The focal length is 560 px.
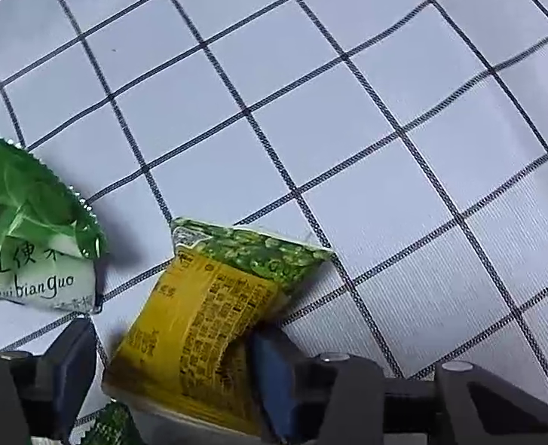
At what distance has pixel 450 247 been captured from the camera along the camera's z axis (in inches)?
6.83

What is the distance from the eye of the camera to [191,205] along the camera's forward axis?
19.0 cm

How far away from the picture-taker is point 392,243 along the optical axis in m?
0.18

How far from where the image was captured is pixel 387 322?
0.17 meters

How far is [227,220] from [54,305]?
0.06 metres

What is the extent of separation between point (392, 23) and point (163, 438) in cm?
16.4

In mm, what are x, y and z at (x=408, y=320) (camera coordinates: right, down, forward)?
(42, 30, 169)

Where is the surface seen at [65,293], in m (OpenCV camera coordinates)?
(-0.067, 0.024, 0.174)

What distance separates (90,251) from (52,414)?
82 mm

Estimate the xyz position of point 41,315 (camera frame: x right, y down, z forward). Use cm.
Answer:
(-8.2, 3.4, 18.6)

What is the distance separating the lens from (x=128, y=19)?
216mm

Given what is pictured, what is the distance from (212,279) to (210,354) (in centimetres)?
1.9

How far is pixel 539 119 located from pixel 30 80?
0.20m

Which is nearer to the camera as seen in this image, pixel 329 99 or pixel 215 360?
pixel 215 360

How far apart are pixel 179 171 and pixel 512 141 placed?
4.59 inches

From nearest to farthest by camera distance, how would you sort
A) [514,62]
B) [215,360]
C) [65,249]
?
[215,360] < [65,249] < [514,62]

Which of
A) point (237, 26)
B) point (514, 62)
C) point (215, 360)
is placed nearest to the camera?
point (215, 360)

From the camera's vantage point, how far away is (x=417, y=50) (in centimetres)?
19.3

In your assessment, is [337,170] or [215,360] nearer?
[215,360]

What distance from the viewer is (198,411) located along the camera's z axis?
0.443ft

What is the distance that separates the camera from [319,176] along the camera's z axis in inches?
7.33

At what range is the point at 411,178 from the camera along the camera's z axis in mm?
182
